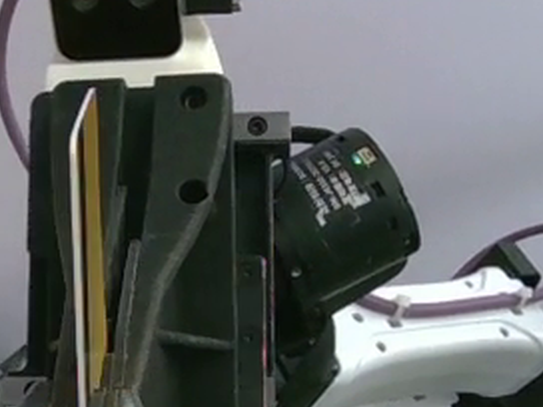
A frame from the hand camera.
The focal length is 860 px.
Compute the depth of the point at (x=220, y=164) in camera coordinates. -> I'd say 0.241 m.
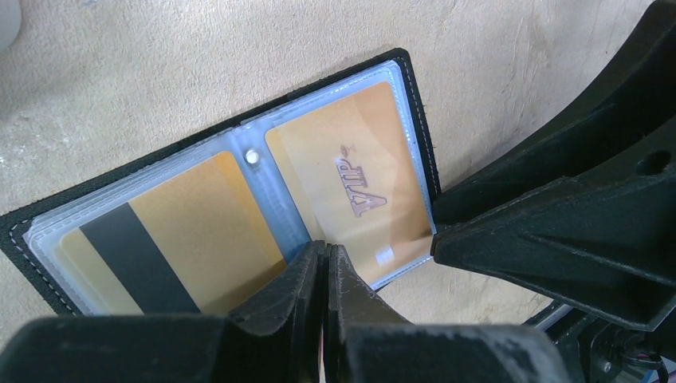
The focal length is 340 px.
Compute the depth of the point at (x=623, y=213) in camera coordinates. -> I'd say 0.116 m.
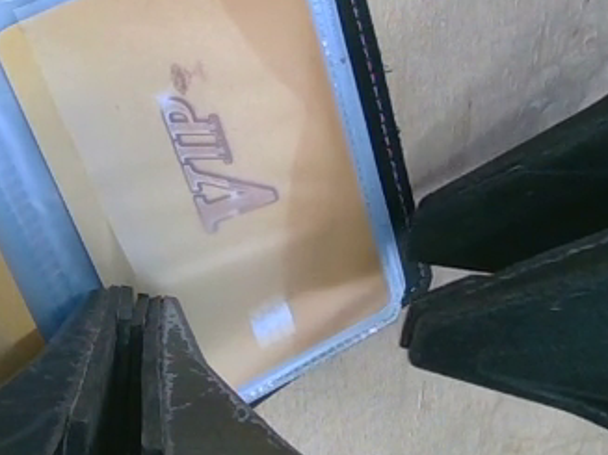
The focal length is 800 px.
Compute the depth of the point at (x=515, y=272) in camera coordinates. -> I'd say 0.142 m.
